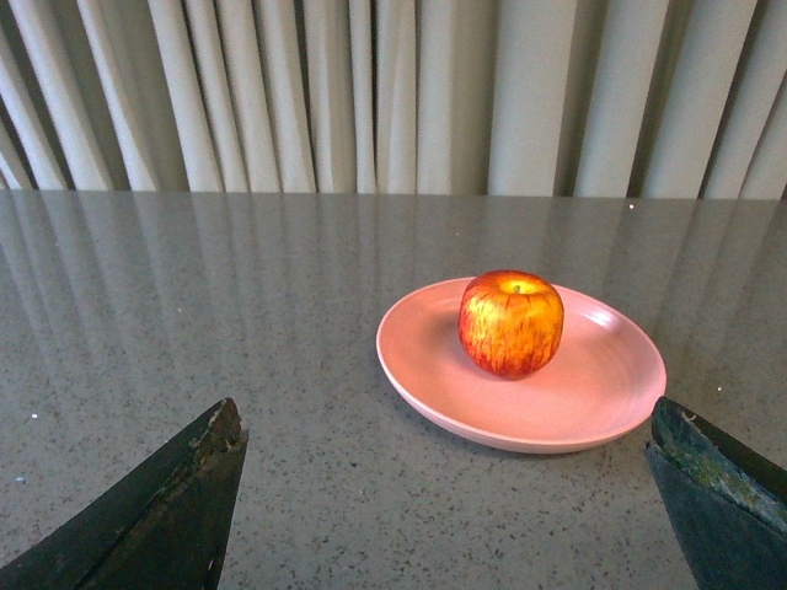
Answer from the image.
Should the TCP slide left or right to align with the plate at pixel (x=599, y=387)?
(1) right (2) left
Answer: 1
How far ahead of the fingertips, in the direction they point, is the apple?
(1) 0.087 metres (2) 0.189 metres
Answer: 2
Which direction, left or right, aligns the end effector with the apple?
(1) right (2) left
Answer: 1
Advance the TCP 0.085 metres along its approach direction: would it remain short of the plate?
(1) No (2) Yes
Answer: 2
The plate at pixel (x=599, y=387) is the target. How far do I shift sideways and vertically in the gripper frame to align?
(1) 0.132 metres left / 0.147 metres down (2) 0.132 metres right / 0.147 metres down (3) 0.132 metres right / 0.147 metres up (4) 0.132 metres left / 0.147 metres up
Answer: 2
